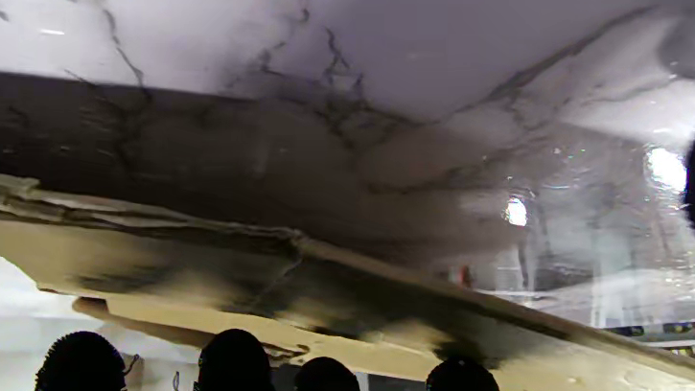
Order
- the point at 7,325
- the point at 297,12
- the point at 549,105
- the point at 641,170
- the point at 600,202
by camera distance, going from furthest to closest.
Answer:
1. the point at 7,325
2. the point at 600,202
3. the point at 641,170
4. the point at 549,105
5. the point at 297,12

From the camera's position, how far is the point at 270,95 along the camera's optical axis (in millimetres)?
99

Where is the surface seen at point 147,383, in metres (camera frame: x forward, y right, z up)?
(0.740, -0.279, -0.262)

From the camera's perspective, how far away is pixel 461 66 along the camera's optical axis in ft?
0.301

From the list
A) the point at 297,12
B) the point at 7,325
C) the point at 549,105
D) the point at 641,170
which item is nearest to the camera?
the point at 297,12

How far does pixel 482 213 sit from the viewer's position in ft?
0.602

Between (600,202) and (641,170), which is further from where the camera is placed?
(600,202)

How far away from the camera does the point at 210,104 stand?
102 mm

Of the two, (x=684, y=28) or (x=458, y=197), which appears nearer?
(x=684, y=28)

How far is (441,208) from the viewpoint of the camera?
0.579 feet

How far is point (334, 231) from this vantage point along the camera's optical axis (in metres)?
0.199

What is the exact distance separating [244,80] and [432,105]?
0.038 meters

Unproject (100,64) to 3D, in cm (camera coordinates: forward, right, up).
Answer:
(8.7, -4.1, 2.2)

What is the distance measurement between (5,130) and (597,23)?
0.116m

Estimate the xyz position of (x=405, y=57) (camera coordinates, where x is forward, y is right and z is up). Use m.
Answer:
(0.088, 0.010, 0.024)

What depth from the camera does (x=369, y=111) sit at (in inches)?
4.23

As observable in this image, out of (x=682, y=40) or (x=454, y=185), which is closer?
(x=682, y=40)

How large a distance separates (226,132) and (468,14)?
59 millimetres

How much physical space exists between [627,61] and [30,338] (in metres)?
0.740

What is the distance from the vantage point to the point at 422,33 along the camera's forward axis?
8.2 centimetres

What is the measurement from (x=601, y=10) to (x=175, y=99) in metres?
0.075

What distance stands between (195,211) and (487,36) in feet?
0.376

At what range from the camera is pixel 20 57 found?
0.084 meters
